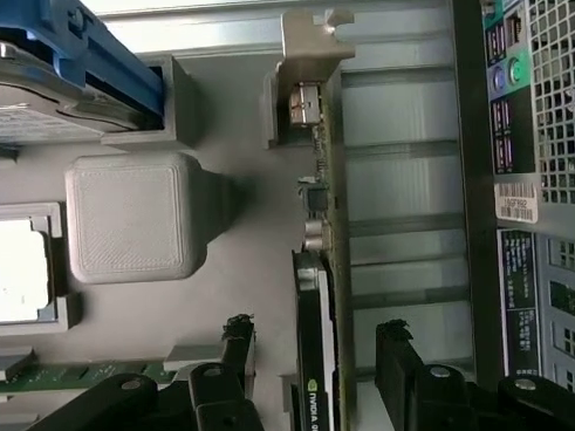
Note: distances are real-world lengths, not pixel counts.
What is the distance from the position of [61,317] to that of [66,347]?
23mm

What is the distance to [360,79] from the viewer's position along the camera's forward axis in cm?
24.2

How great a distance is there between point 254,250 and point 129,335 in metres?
0.080

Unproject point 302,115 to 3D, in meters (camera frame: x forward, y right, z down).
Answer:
(0.162, 0.005, -0.036)

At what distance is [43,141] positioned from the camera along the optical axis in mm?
215

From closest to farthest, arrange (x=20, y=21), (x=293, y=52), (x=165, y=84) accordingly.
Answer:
(x=20, y=21) < (x=293, y=52) < (x=165, y=84)

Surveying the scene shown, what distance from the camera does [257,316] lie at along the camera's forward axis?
245 millimetres

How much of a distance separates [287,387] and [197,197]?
0.549 feet

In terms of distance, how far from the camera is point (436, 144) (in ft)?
0.797

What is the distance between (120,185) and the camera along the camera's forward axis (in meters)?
0.100

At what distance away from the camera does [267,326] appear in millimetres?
245

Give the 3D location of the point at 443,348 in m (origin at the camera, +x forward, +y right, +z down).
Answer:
(0.250, 0.084, 0.072)

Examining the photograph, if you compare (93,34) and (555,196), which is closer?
(93,34)

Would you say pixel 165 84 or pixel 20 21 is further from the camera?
pixel 165 84

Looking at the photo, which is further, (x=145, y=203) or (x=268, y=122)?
(x=268, y=122)

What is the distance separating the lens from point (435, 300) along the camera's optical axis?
249mm

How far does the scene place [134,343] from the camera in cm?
24.5

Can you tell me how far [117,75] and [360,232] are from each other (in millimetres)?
148

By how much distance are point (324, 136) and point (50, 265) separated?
15.7 cm

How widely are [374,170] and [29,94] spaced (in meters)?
0.169

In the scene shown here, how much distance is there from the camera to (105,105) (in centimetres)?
15.6

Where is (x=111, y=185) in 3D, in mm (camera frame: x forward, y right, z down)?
(100, -38, -7)

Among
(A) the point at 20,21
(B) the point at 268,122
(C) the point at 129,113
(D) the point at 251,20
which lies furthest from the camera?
(D) the point at 251,20
